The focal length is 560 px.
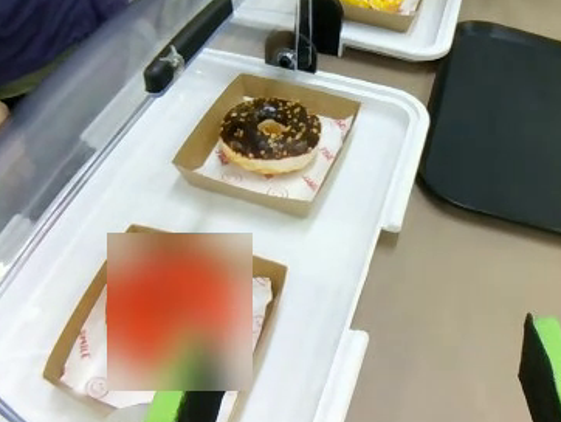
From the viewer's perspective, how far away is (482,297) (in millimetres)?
426

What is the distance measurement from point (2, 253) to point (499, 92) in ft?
1.79

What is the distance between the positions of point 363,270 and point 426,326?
6.6cm

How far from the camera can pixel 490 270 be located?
1.452ft

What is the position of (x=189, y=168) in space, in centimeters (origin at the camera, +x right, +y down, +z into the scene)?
(-8.1, -3.7, 49.6)

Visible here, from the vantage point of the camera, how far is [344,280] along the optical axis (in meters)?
0.44

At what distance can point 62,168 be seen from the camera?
261mm

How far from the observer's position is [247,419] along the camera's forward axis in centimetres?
36.4

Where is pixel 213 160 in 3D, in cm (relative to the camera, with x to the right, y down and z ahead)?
(-6.2, -4.6, 51.3)

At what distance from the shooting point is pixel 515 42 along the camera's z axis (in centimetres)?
67.0

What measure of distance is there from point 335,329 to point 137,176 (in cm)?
23.1

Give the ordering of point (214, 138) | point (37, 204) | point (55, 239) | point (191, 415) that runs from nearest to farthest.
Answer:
point (191, 415) → point (37, 204) → point (55, 239) → point (214, 138)

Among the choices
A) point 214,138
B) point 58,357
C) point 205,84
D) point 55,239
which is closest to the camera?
point 58,357

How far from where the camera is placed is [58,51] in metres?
0.66

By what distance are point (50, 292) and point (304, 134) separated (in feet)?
0.86

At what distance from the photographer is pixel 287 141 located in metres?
0.50

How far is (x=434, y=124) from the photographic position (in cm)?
55.5

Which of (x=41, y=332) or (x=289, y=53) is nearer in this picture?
(x=41, y=332)

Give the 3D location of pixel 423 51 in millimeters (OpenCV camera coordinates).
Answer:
(162, -180, 606)

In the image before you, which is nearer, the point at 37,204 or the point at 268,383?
the point at 37,204

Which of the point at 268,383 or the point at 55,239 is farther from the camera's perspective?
the point at 55,239

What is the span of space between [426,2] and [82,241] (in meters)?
0.56

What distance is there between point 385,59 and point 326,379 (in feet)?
1.32
